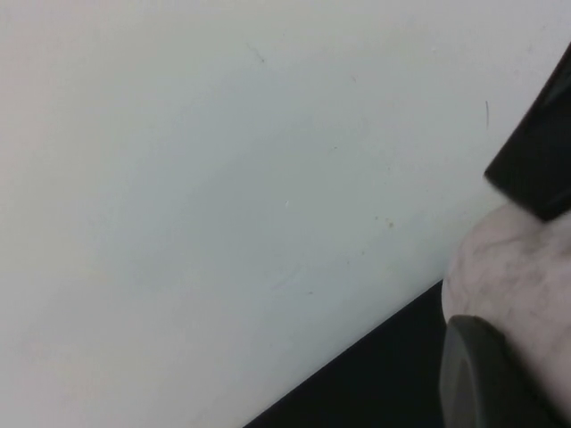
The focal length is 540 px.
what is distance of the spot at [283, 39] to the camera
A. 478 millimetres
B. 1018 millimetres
A
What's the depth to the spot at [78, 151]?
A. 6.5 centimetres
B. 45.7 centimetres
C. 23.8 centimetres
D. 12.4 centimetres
B
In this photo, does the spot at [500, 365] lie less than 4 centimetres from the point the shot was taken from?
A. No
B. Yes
A
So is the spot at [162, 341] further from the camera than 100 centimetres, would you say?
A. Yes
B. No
B
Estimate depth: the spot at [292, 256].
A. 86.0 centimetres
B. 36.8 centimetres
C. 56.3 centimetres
C
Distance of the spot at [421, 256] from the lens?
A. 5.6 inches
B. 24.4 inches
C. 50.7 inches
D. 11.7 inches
B
